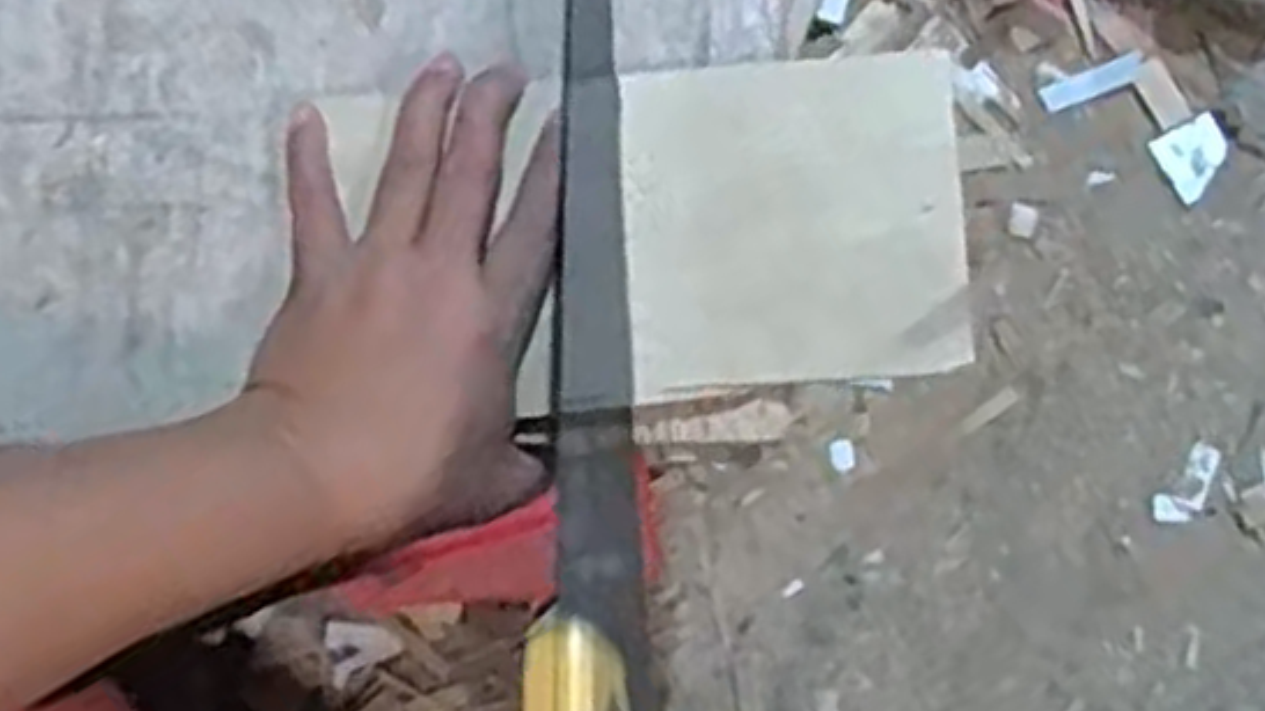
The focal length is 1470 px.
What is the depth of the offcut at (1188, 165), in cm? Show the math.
Edges: (1161, 133), (1202, 198)
True span ≈ 6.5 cm
Apparent span = √((1202 - 1161)² + (198 - 133)²) = 77 px
Distance = focal length · true span / apparent span = 1470 · 6.5 / 77 = 124.1 cm
